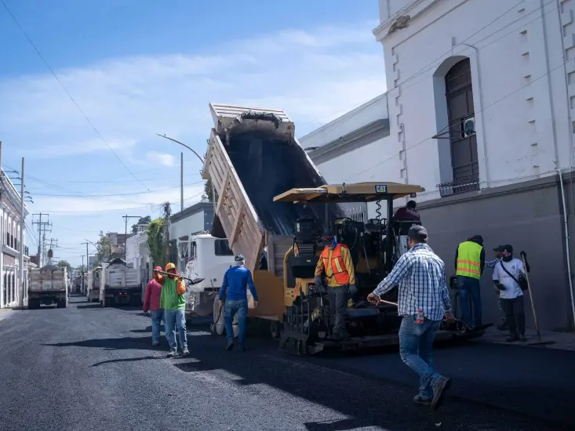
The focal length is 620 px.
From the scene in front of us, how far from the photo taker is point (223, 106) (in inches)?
533

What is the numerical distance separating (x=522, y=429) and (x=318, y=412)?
5.83ft

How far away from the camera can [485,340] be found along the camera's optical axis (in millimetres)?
10158

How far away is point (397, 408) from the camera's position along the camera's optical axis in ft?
18.6

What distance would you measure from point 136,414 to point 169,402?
0.52m

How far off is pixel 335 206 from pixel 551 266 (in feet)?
13.3

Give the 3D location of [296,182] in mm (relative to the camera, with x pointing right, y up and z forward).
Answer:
(199, 701, 13038)

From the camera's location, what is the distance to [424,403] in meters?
5.65

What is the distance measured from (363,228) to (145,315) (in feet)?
46.9

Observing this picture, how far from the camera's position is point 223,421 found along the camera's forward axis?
553 cm

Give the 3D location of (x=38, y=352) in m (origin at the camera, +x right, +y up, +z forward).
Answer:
(-4.47, -2.45, 11.20)

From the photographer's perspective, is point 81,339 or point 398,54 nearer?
point 81,339

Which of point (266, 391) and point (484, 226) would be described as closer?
point (266, 391)

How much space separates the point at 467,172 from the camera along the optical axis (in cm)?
1383

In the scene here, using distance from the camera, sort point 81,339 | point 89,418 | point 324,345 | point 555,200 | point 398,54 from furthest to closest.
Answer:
1. point 398,54
2. point 81,339
3. point 555,200
4. point 324,345
5. point 89,418

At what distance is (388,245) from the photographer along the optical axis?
9702mm

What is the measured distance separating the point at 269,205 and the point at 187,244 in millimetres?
5173

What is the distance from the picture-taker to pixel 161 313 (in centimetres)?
1170

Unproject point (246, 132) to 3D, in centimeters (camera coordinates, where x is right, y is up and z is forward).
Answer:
(-87, 179, 1333)

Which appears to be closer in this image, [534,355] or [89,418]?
[89,418]

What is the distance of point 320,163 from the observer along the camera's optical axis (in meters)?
20.7

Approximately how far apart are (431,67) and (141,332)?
9210 mm

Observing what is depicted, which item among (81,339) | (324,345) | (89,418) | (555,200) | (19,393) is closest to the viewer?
(89,418)
